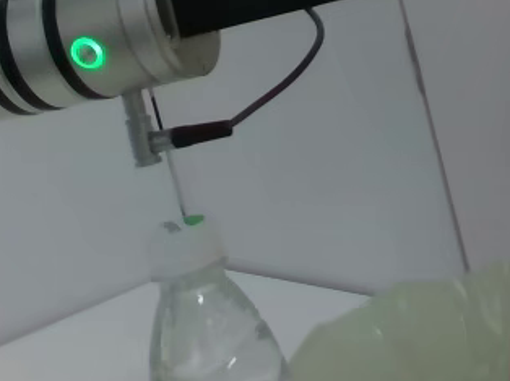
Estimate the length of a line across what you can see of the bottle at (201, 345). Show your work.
Real size: about 5.2 cm
Edge pixels: (149, 357), (269, 331)
Size in the image = sqrt((269 - 149)^2 + (357 - 331)^2) = 123 px
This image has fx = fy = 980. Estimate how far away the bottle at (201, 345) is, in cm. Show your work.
Depth = focal length * real size / size in the image = 980 * 5.2 / 123 = 41.4 cm
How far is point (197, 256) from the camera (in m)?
0.399
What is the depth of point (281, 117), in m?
0.852
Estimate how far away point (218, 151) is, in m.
0.957
